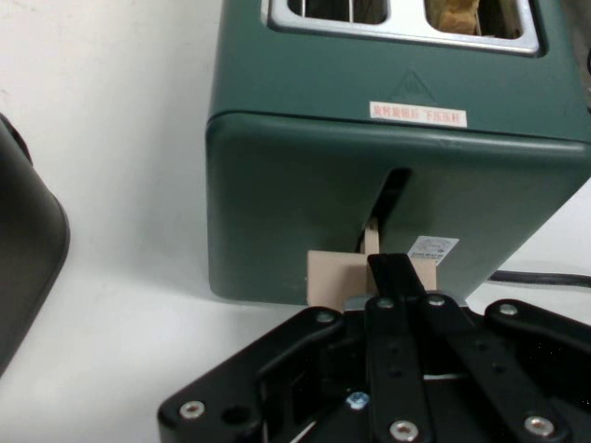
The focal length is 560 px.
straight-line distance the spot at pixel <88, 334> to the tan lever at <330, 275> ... 0.157 m
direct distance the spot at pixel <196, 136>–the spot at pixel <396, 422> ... 0.295 m
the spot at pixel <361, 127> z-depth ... 0.175 m
